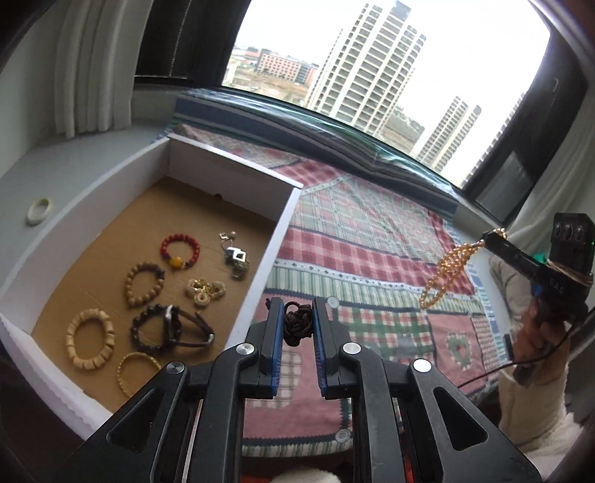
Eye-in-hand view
As far as I can tell, the point at column 391, row 148 is 82 cm from the camera.
The distance of the point at column 246, row 274 from the point at column 387, row 78 is about 85 cm.
The estimated distance from the point at column 388, row 297 to the point at column 391, row 148 is 65 cm.
The depth of the point at column 387, row 78 is 64 cm.
The point at column 325, row 85 lies at a distance from the point at column 315, row 249 of about 64 cm.
The distance from the camera to the point at column 315, row 249 comes out to 47 cm.
